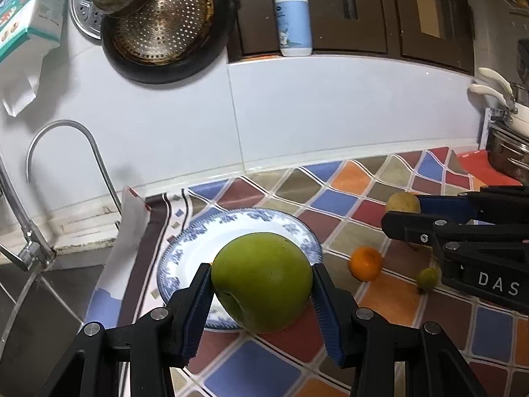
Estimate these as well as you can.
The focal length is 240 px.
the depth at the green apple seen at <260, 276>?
about 9.0 cm
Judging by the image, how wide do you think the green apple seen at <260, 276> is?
about 4.3 cm
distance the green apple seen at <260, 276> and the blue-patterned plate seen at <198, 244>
about 27.2 cm
